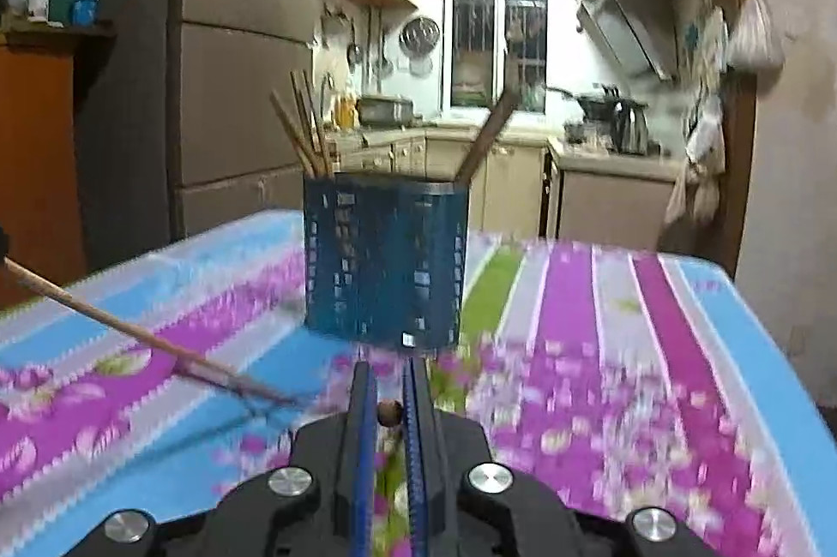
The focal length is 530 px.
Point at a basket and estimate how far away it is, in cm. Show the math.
Pixel: (385, 236)
Opposite edges: (376, 346), (387, 174)
Apparent span = √((387 - 376)² + (346 - 174)²) = 172 px
True span ≈ 14.7 cm
Distance from the camera = focal length × true span / apparent span = 530 × 14.7 / 172 = 45.3 cm
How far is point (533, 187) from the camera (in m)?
3.141
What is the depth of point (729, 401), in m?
0.346
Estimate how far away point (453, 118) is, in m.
3.653
